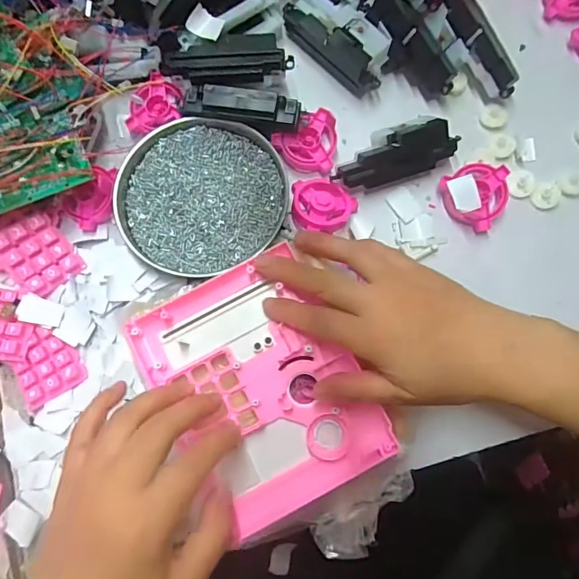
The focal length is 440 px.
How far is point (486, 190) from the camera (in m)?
0.36
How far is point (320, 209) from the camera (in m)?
0.35
